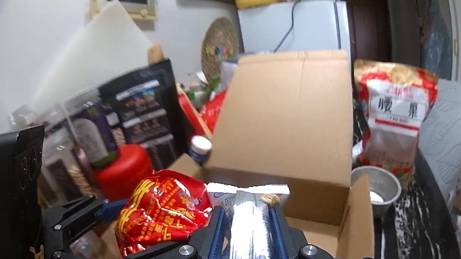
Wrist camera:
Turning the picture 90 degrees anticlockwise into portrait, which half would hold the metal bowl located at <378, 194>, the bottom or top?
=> top
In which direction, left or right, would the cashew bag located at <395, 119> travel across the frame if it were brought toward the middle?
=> left
